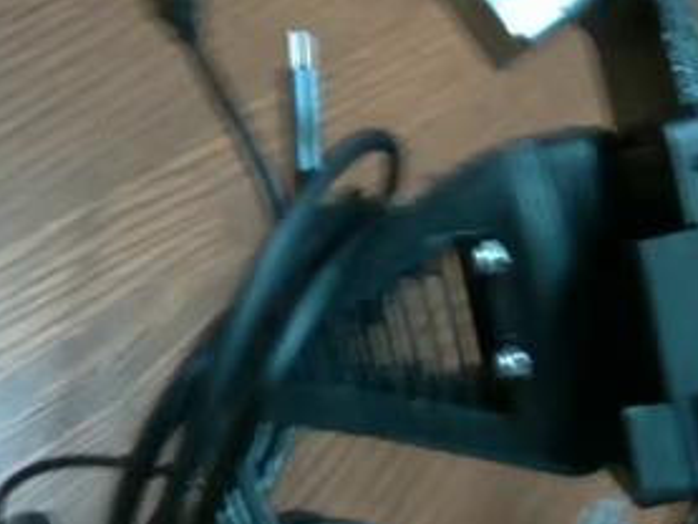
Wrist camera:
Of the spot at pixel x=346, y=233 and the spot at pixel x=177, y=313, the one nearer the lens is the spot at pixel x=346, y=233.
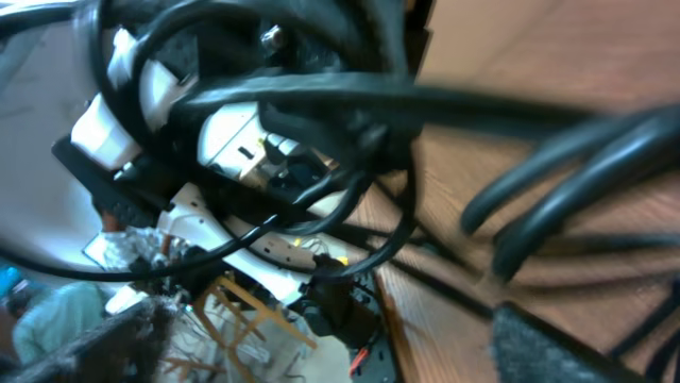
Of the spot at pixel x=243, y=281 and the spot at pixel x=615, y=104, the one nearer the lens is the spot at pixel x=615, y=104.
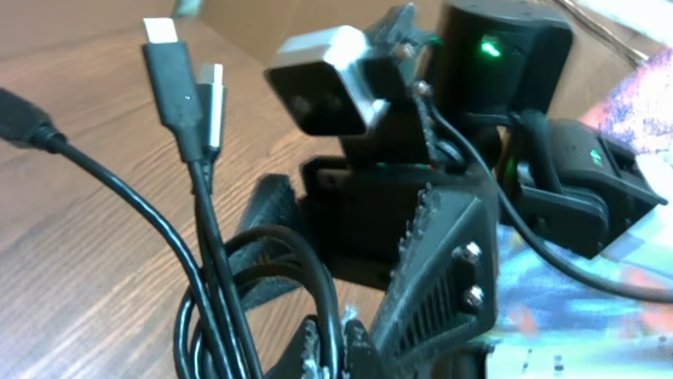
Of the spot at pixel x=61, y=126 and the spot at pixel x=623, y=124, the one nearer the lens is the spot at pixel x=61, y=126.
